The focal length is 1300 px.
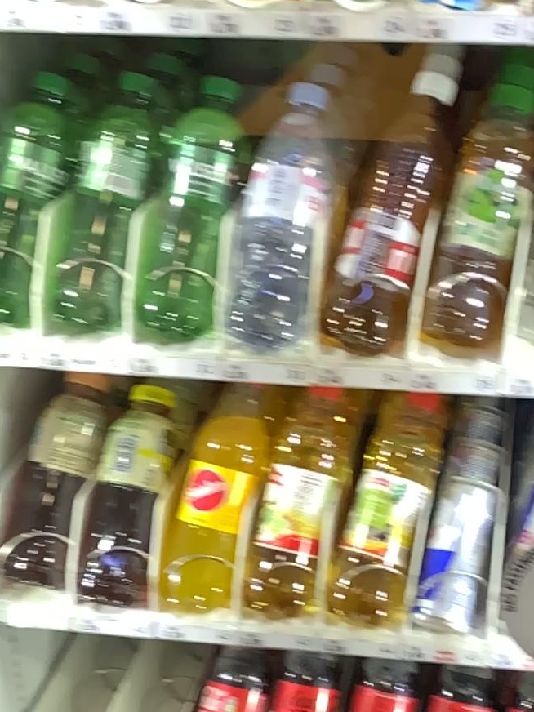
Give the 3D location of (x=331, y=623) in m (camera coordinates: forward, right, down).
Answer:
(1.20, 0.06, 0.25)

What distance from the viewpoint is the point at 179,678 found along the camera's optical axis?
4.73 feet

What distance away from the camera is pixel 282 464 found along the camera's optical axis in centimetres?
123

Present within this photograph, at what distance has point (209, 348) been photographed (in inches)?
44.4

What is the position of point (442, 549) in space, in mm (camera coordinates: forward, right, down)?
(1184, 161, 178)

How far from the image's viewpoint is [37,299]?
1160 mm

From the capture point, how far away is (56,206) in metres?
1.15

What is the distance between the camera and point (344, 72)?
142 centimetres

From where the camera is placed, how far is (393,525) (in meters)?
1.19

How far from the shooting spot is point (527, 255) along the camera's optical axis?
4.30ft

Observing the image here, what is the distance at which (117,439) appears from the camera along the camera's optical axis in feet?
4.17
